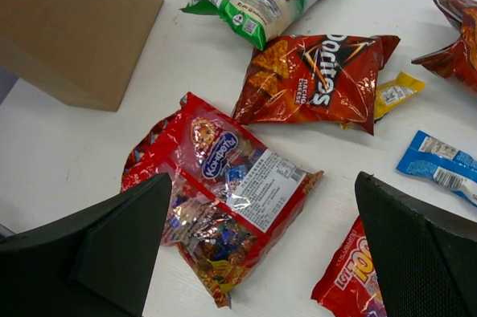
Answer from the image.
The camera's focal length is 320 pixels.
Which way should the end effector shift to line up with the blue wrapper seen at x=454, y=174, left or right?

My answer: right.

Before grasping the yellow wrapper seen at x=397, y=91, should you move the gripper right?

yes

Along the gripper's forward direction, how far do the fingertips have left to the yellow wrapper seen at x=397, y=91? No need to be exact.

The yellow wrapper seen at x=397, y=91: 9 inches.

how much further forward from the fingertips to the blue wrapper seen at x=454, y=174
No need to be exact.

About 5 inches, forward only.

